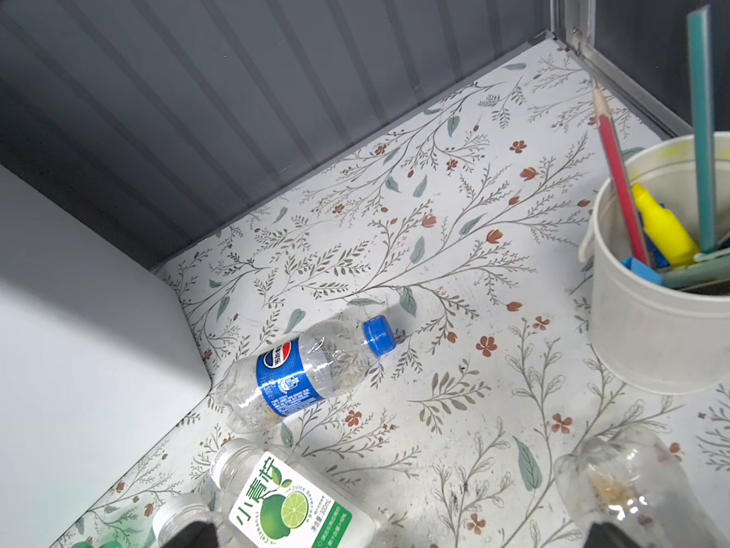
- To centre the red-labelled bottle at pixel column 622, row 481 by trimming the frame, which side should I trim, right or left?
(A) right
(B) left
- B
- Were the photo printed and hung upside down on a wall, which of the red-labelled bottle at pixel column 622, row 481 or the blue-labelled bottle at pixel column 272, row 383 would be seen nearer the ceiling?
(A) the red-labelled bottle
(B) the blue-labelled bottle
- A
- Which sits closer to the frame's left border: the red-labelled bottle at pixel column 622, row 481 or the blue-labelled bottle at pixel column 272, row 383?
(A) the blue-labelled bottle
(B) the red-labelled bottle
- A
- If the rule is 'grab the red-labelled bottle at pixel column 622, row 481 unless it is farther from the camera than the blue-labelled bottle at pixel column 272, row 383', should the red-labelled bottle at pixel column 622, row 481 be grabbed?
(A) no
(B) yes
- B
